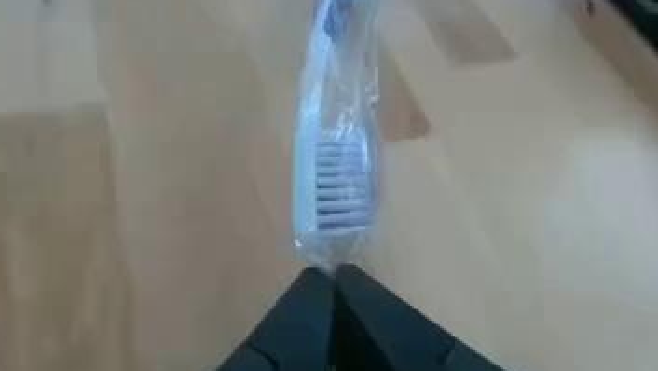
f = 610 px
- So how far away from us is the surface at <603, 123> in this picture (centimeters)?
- I'd say 19.0 cm.
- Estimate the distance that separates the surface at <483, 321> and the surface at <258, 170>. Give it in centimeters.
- Somewhere around 6.5 cm.
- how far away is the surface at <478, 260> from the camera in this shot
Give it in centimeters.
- The surface at <478, 260> sits about 15.0 cm away.
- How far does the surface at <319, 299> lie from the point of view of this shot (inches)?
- Maybe 3.6 in.
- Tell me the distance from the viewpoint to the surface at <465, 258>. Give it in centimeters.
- The surface at <465, 258> sits about 14.9 cm away.
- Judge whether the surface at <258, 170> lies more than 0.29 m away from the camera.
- No.
